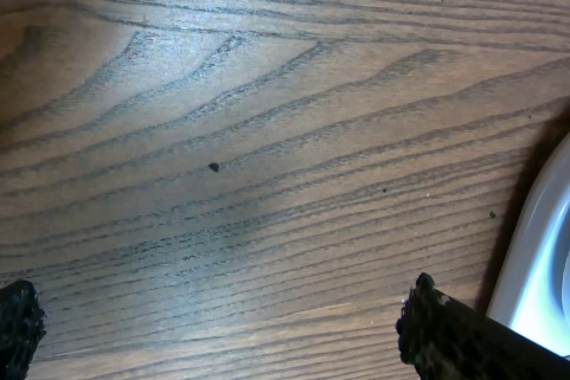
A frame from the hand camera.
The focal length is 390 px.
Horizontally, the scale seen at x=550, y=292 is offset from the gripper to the right.
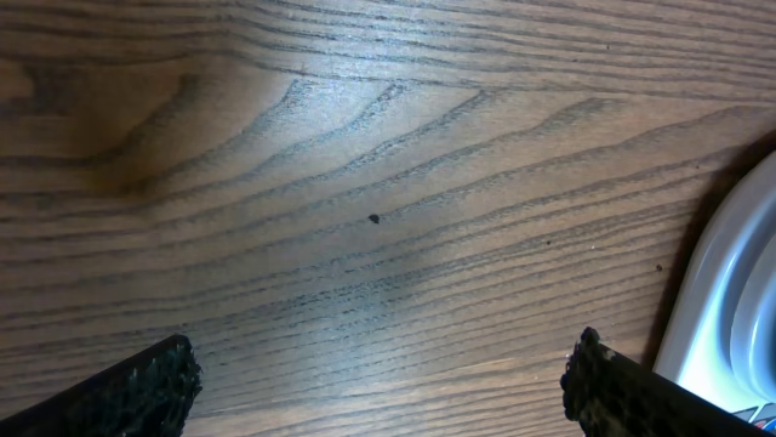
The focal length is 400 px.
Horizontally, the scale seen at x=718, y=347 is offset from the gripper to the right.
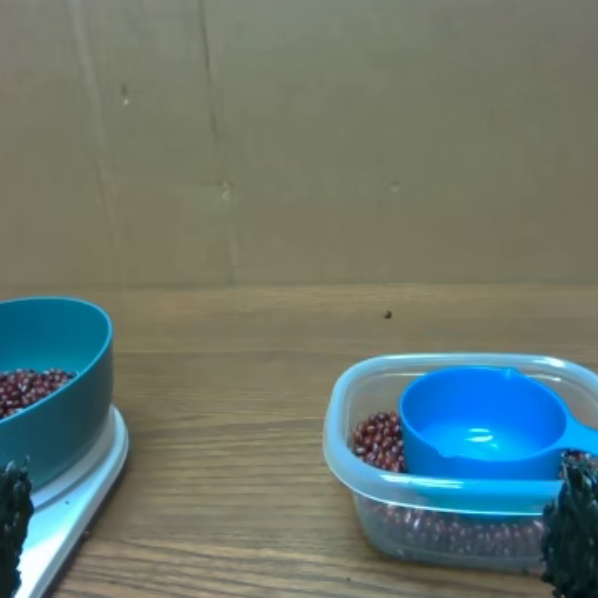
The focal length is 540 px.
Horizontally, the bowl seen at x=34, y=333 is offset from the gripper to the left.
